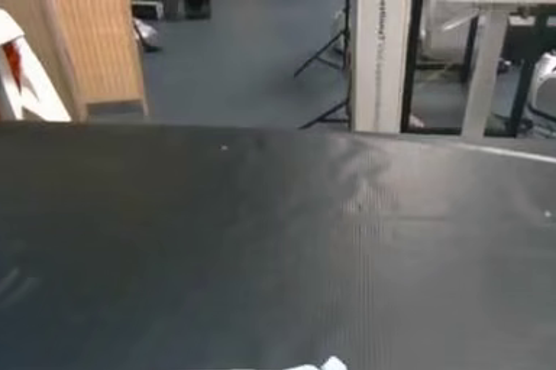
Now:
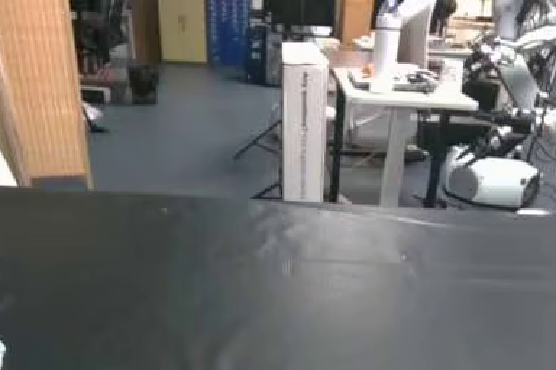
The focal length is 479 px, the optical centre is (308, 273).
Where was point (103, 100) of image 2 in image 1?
[155, 16]
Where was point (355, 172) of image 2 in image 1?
[427, 89]
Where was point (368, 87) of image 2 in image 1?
out of view
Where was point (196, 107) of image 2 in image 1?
[252, 20]
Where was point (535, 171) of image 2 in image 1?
out of view
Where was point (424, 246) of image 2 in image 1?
out of view
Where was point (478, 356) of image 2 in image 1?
out of view
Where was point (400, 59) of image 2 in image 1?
out of view
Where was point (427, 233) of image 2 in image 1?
out of view
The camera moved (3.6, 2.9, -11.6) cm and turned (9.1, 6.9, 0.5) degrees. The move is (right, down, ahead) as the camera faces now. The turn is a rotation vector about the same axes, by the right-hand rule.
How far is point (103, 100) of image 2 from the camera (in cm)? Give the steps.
Same point in image 1: (155, 16)
Lens distortion: small
Without the rotation = (155, 16) rotated by (-9.1, -6.9, -0.5) degrees = (100, 99)
Disparity in x = 100 − 103 = -3 px, too small to triangulate
Depth ≈ 460.8 cm
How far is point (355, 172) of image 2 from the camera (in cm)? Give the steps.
Same point in image 1: (427, 89)
Lens distortion: small
Without the rotation = (427, 89) rotated by (-9.1, -6.9, -0.5) degrees = (362, 174)
Disparity in x = 362 − 355 = 7 px, too small to triangulate
Depth ≈ 317.9 cm
